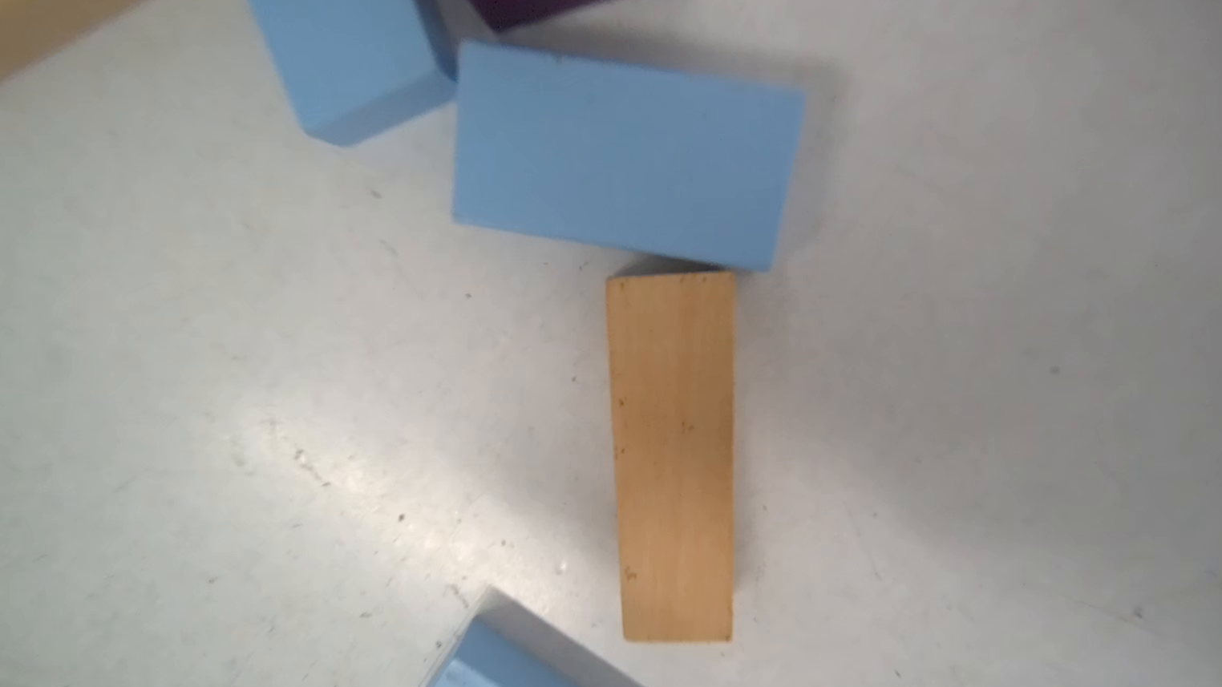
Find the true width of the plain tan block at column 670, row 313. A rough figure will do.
Something like 0.02 metres.
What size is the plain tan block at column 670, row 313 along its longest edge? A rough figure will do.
It measures roughly 0.07 metres.
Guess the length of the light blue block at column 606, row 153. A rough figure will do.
It's about 0.06 metres long.
